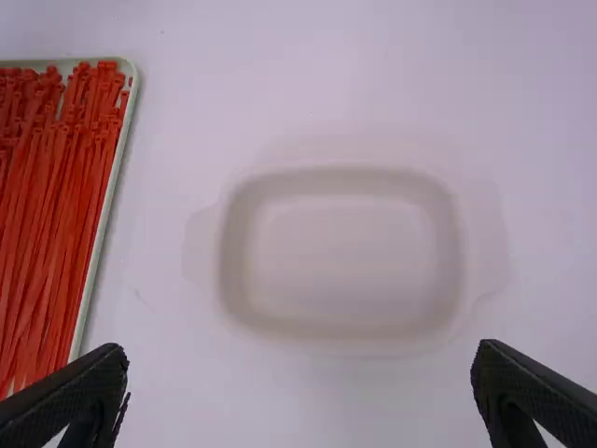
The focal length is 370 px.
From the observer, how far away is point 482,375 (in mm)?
90

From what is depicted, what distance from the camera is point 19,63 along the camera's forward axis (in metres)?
0.412

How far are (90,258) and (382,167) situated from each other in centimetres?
26.8

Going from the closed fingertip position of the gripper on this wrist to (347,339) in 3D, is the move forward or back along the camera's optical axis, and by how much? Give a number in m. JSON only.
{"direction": "forward", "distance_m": 0.184}

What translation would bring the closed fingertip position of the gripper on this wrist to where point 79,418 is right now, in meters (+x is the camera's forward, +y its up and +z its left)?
(-0.015, -0.007, 0.049)

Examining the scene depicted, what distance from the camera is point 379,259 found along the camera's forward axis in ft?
0.993

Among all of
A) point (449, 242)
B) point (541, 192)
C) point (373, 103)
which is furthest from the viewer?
point (373, 103)

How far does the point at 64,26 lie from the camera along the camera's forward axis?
429mm

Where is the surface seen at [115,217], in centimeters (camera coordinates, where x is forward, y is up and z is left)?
(35.0, 1.1, 17.7)

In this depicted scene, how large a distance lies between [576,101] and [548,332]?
20.4 centimetres

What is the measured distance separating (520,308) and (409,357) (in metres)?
0.093

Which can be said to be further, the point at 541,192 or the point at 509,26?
the point at 509,26

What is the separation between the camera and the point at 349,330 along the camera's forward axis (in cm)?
29.0

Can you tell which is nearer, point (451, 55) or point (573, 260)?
point (573, 260)

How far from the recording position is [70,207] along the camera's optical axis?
1.142 feet

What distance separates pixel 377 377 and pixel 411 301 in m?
0.064

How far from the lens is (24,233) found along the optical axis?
1.134 ft

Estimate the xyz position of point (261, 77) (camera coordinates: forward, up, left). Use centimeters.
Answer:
(37.2, 15.4, 3.9)

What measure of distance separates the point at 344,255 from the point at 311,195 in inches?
2.36

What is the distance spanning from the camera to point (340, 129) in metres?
0.343

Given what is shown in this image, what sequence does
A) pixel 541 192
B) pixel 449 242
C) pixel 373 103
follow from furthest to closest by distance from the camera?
pixel 373 103
pixel 541 192
pixel 449 242

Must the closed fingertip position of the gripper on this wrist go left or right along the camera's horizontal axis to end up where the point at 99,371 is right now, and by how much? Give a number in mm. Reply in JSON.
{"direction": "left", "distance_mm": 46}

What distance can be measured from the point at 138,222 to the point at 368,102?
0.808 feet

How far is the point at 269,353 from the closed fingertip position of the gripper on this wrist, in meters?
0.214

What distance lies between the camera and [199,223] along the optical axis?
0.292 metres

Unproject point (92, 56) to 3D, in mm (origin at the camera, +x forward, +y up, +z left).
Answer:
(397, 188, 227)

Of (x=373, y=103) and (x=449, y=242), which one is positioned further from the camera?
(x=373, y=103)
